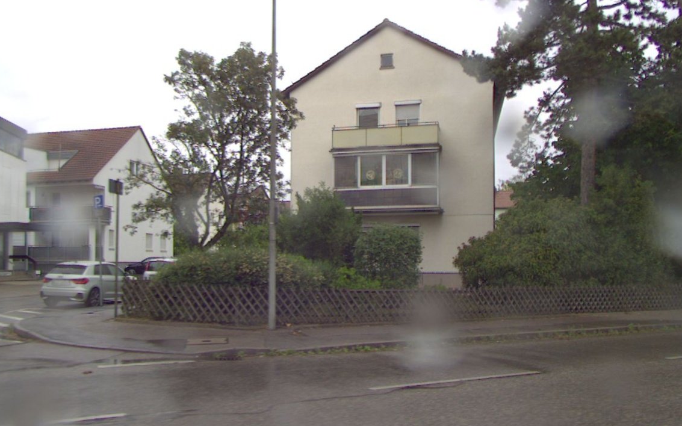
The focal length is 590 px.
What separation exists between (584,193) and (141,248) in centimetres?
3763

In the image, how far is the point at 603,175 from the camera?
18531 millimetres

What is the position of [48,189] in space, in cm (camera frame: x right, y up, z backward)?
(-2212, 174, -4338)

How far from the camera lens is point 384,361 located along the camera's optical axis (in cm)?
1590

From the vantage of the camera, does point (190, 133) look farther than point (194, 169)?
No

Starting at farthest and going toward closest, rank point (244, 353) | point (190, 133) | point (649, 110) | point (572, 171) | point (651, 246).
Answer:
point (572, 171), point (651, 246), point (649, 110), point (190, 133), point (244, 353)

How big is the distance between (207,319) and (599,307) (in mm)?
11776

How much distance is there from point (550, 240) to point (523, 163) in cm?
574

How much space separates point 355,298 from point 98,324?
237 inches

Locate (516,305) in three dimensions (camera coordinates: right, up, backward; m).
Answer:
(4.73, -2.42, -16.36)

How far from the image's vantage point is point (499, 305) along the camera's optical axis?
52.8 ft

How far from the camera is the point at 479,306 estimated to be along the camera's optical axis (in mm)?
15726

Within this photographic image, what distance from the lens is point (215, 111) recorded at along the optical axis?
1426cm

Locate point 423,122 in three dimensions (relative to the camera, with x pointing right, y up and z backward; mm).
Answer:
(3459, 3687, -25871)

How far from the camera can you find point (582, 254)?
1807cm

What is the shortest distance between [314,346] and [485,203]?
17.2 meters

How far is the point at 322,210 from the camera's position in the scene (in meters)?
19.0

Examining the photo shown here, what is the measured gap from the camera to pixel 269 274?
12646 mm

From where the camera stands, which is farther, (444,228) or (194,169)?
(444,228)

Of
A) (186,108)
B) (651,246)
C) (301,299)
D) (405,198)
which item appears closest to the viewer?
(301,299)

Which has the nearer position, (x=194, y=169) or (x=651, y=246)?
(x=194, y=169)

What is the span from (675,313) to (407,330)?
31.2 feet

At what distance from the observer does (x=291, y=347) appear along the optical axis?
414 inches
